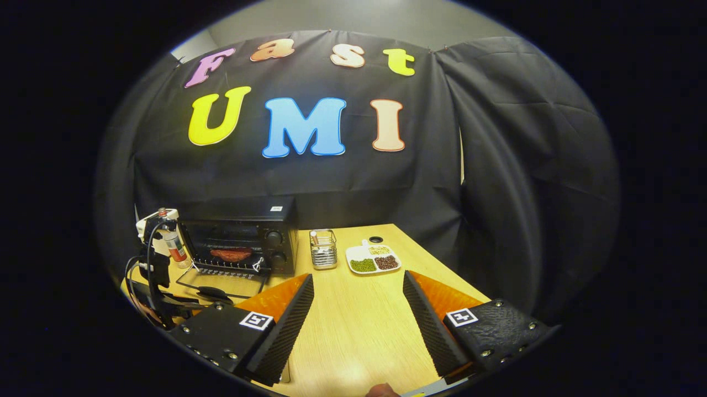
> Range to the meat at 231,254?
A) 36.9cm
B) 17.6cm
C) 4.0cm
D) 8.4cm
A
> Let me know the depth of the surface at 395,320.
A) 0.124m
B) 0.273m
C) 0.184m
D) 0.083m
B
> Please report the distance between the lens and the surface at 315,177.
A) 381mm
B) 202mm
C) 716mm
C
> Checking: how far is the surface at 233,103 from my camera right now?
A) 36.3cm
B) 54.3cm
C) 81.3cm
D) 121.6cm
B
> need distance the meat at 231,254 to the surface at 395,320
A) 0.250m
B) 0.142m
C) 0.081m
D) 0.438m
D
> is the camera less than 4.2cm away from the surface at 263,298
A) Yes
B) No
B
